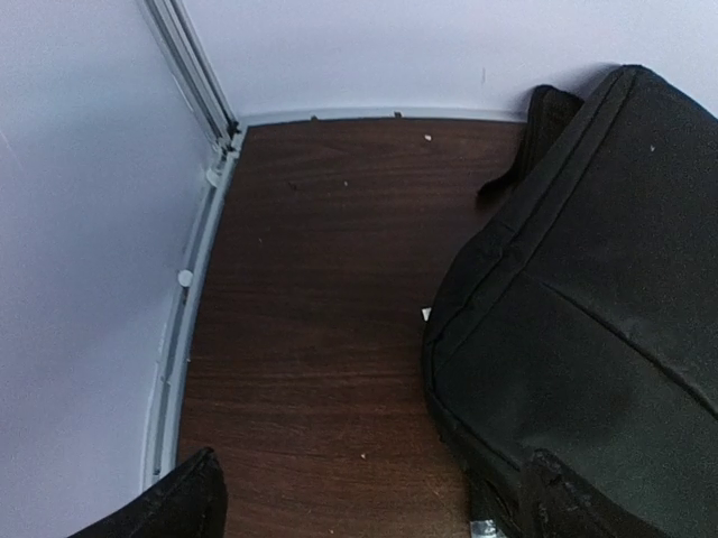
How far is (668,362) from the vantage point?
184mm

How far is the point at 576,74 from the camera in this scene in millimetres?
322

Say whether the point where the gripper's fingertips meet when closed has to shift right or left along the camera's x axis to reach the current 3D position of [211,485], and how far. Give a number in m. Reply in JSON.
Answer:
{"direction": "left", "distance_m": 0.042}

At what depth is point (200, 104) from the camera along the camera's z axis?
0.360 metres

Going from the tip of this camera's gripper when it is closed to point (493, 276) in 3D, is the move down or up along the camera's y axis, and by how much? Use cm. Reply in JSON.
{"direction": "up", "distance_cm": 5.6}

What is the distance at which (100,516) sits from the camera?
0.191 meters

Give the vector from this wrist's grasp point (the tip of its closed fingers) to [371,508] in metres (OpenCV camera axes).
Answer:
(0.001, 0.108, 0.141)

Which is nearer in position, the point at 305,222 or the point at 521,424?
the point at 521,424

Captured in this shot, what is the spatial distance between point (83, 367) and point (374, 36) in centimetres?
37.6

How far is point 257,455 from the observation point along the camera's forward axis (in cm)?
25.5

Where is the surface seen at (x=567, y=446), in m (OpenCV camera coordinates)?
(0.117, 0.098, 0.187)

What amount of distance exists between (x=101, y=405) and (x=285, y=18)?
36.8 cm

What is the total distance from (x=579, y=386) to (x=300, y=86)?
38.4cm

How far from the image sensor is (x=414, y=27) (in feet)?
0.986

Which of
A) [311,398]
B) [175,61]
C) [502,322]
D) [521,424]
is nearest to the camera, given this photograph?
[521,424]

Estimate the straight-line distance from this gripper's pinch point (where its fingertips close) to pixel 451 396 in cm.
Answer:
13.3

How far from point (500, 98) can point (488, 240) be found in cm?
22.5

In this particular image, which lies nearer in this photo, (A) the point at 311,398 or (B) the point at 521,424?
(B) the point at 521,424

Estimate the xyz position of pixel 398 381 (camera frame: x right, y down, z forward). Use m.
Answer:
(0.022, 0.074, 0.271)

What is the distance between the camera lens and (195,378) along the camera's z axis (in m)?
0.283

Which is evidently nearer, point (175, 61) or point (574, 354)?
point (574, 354)

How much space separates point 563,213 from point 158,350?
0.344 m

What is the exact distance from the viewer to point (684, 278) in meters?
0.197

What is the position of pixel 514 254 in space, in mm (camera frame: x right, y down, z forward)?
(96, -17, 236)

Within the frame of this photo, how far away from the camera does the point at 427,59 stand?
0.334 meters

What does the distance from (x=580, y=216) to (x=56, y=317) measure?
0.366m

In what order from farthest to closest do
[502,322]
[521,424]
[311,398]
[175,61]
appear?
[175,61], [311,398], [502,322], [521,424]
